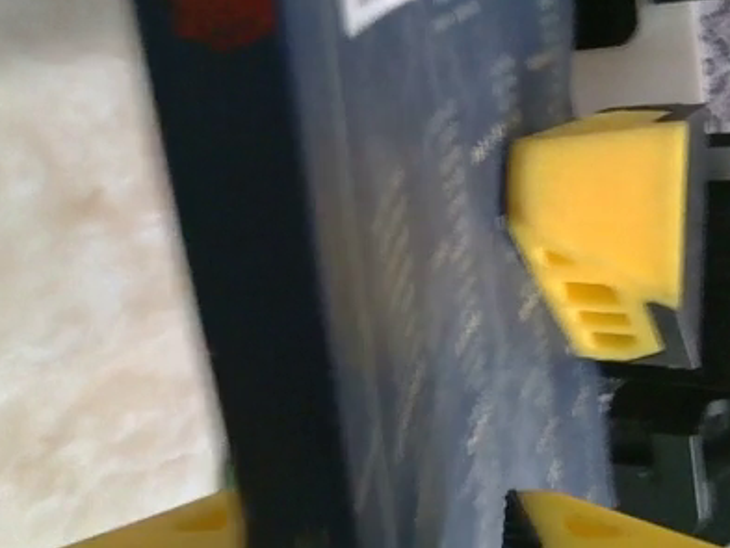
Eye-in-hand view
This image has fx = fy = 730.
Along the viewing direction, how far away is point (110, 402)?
276 millimeters from the camera.
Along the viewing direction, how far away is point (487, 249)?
110 millimeters from the camera.
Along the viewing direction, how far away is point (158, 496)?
305 millimeters from the camera.
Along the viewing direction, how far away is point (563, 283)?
133 millimeters from the camera.
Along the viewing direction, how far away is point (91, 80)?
252 millimeters from the camera.
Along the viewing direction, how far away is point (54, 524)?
259 millimeters from the camera.
